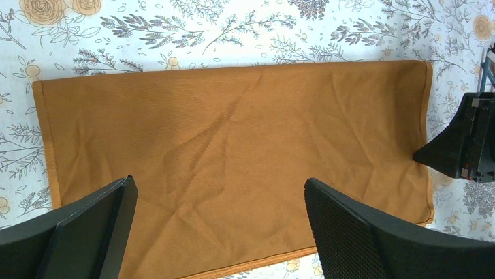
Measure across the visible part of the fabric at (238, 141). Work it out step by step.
Real size ~ 23.8 cm
Edges: (231, 67), (251, 268)
Size in pixels = sqrt((251 - 231)**2 + (268 - 67)**2) = 202 px
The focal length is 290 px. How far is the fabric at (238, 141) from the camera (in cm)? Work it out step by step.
Distance = focal length * real size / size in pixels = 290 * 23.8 / 202 = 34.2 cm
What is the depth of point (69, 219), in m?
0.089
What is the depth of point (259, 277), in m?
0.355
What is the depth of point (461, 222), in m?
0.448
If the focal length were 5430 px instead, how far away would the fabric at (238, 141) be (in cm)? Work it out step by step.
Distance = focal length * real size / size in pixels = 5430 * 23.8 / 202 = 639.8 cm
